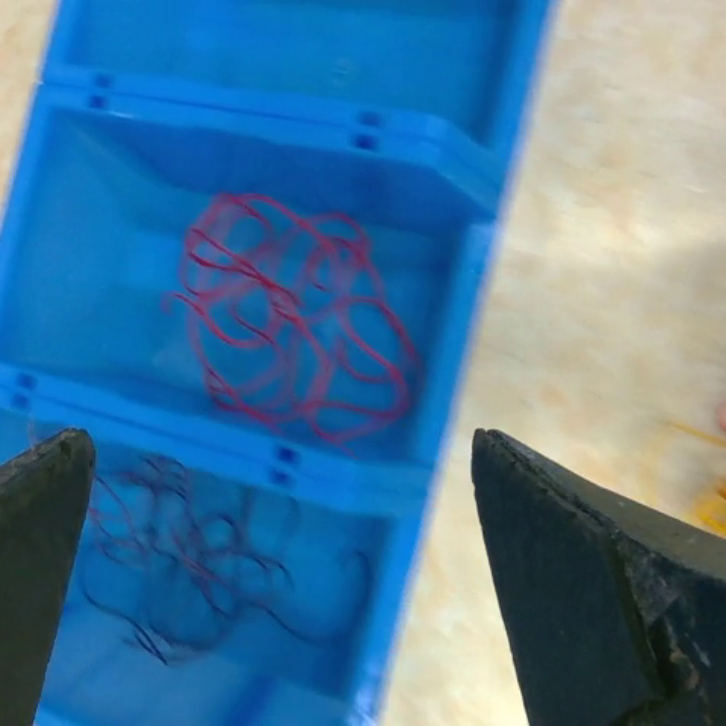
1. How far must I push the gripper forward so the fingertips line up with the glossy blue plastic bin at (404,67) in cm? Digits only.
31.1
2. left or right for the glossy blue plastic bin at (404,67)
right
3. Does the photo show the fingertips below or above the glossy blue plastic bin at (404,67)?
below
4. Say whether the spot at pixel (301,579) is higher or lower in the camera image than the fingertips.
lower
